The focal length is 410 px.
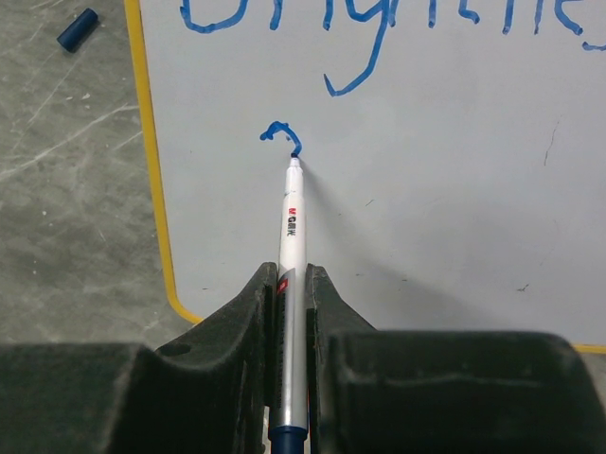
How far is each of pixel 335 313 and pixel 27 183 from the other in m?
0.31

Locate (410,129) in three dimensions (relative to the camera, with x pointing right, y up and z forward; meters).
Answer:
(0.050, 0.045, 0.189)

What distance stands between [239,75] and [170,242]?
0.10m

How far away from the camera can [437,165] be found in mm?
198

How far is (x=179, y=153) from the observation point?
0.20 metres

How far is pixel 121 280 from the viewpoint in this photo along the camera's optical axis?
296 millimetres

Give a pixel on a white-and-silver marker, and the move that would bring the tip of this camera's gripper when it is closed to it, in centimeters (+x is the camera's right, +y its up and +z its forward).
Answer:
(289,235), offset (-0.2, 1.5, 0.5)

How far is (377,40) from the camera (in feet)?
0.55

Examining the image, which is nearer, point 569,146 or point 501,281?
point 569,146

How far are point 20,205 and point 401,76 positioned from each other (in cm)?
29.1

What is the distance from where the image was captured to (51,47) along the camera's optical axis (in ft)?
1.15

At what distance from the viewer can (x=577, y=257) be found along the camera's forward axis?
226mm

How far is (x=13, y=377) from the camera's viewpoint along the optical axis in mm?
35

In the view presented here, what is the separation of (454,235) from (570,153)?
0.07 m

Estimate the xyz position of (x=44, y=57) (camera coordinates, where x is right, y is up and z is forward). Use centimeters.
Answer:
(-21.8, 14.3, 34.7)

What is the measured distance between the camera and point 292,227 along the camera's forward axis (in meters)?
0.16

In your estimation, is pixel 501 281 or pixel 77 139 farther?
pixel 77 139

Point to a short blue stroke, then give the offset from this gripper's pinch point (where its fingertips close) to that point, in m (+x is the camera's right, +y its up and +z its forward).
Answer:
[276,126], offset (-0.010, 0.065, 0.041)

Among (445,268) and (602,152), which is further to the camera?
(445,268)
